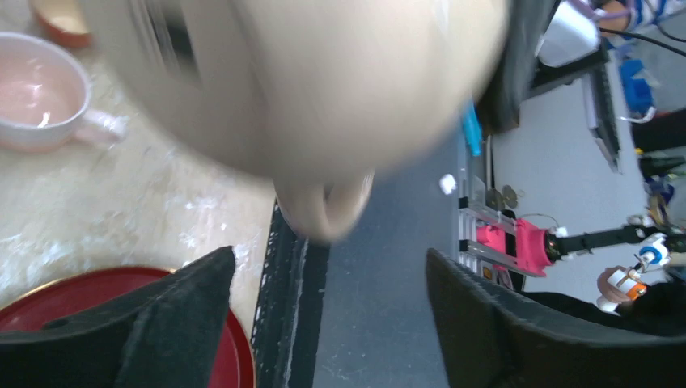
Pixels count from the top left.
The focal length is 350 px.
Horizontally, the pink mug is offset from the gripper to the left.
The lateral shift required before the jaws line up with the red plate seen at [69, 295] is 28 cm to the left.
The camera is separated from the pink mug by 38 cm.
